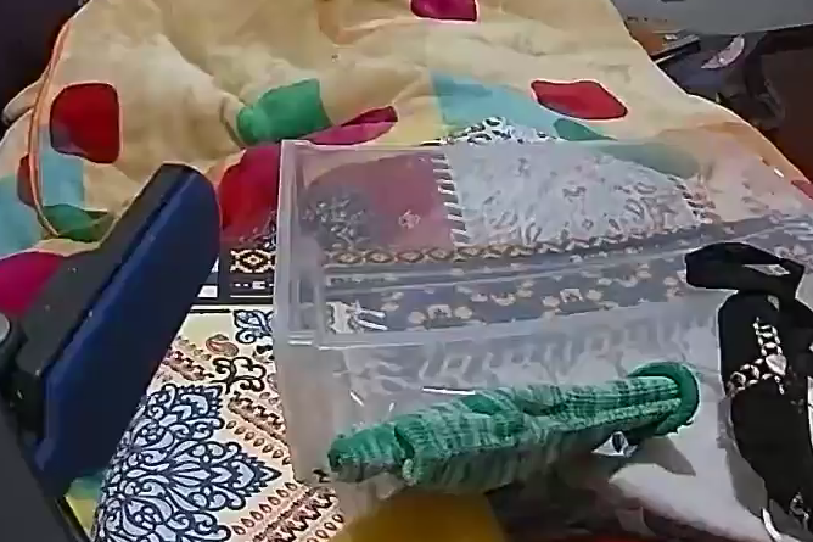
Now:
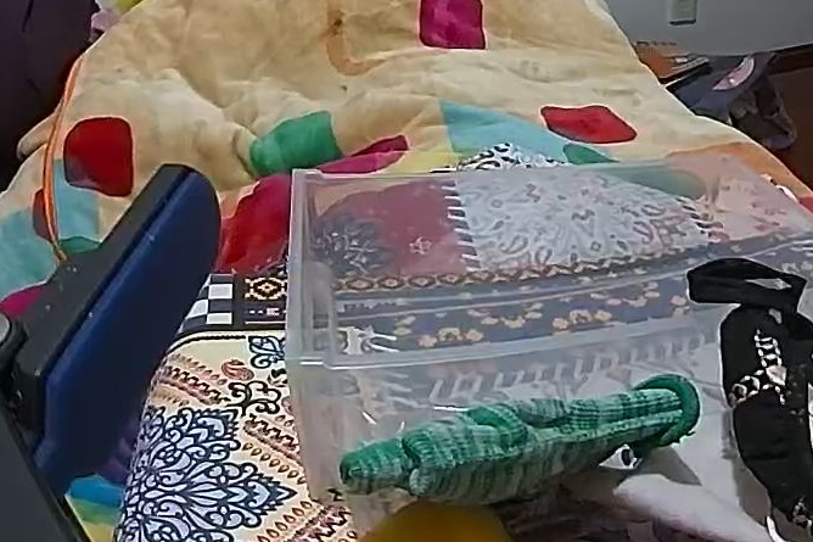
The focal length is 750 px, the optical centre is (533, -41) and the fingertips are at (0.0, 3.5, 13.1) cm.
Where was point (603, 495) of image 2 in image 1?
[595, 482]
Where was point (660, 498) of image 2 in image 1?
[655, 488]
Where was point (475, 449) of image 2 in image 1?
[471, 438]
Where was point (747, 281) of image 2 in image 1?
[745, 267]
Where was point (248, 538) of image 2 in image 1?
[232, 521]
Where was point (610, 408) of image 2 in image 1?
[607, 396]
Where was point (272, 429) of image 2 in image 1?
[256, 407]
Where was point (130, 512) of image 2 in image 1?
[112, 491]
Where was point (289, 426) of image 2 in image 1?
[274, 404]
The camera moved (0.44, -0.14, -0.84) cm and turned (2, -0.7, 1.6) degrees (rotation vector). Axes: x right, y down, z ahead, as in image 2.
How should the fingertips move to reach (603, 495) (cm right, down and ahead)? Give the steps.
In image 1: (595, 482)
Lens distortion: too large to triangulate
Depth by eye ≈ 19.6 cm
Right of the camera ≈ 2.2 cm
Down from the camera ≈ 17.3 cm
Offset = (right, down, depth) - fingertips = (2.2, 17.3, 19.6) - (0.0, 3.5, 13.1) = (2.2, 13.8, 6.5) cm
Would the fingertips close on that exact spot? no
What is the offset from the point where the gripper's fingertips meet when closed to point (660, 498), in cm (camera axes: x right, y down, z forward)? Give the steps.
In image 1: (655, 488)
Lens distortion: too large to triangulate
Depth by eye ≈ 19.2 cm
Right of the camera ≈ 4.1 cm
Down from the camera ≈ 17.3 cm
Offset = (right, down, depth) - fingertips = (4.1, 17.3, 19.2) - (0.0, 3.5, 13.1) = (4.1, 13.8, 6.1) cm
Would the fingertips close on that exact spot? no
